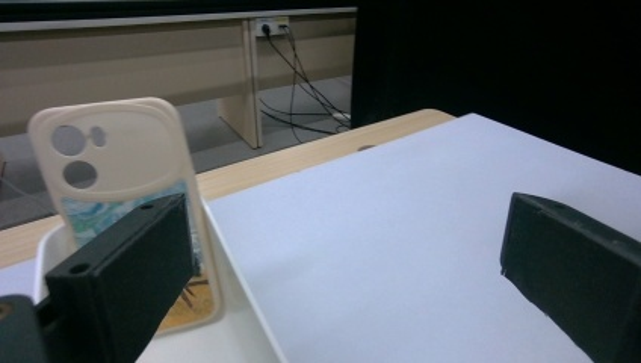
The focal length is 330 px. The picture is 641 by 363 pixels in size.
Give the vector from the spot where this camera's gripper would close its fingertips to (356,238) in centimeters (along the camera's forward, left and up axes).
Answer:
(23.1, -2.9, -5.3)

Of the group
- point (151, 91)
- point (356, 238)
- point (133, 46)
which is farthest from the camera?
point (151, 91)

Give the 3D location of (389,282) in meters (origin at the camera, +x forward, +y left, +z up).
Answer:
(0.297, -0.065, -0.092)

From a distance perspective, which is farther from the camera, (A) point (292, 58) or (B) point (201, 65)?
(A) point (292, 58)

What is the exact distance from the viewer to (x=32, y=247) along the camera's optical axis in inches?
13.11

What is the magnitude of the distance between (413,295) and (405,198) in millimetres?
143

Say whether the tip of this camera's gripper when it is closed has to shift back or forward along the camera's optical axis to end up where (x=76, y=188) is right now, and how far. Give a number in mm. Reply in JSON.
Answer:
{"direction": "forward", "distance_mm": 86}

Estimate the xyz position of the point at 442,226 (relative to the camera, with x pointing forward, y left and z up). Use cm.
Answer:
(36.4, -13.8, -5.0)

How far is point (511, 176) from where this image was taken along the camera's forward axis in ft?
1.48

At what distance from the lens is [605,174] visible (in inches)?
18.05

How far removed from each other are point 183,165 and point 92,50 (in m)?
1.41

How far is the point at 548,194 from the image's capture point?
417 millimetres

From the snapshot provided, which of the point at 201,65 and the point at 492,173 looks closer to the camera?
the point at 492,173

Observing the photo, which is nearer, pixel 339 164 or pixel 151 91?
pixel 339 164

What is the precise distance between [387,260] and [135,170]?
0.758 feet

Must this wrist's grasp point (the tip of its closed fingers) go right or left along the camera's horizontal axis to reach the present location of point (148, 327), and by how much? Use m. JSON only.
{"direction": "left", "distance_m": 0.047}

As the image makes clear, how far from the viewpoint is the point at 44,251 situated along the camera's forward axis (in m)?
0.19

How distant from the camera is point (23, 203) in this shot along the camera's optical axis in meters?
1.45

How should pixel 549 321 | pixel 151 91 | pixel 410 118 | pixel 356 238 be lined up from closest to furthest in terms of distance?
pixel 549 321 < pixel 356 238 < pixel 410 118 < pixel 151 91

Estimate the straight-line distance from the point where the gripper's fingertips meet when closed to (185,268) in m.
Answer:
0.06

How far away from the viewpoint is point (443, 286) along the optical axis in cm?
29.5

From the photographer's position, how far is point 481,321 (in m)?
0.27

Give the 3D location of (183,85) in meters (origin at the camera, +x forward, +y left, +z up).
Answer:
(1.512, 0.625, 0.445)

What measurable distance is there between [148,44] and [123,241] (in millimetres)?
1561

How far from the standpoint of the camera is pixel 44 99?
4.165 feet

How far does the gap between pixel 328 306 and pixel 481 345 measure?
121 mm

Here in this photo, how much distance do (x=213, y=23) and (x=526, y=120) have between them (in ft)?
4.28
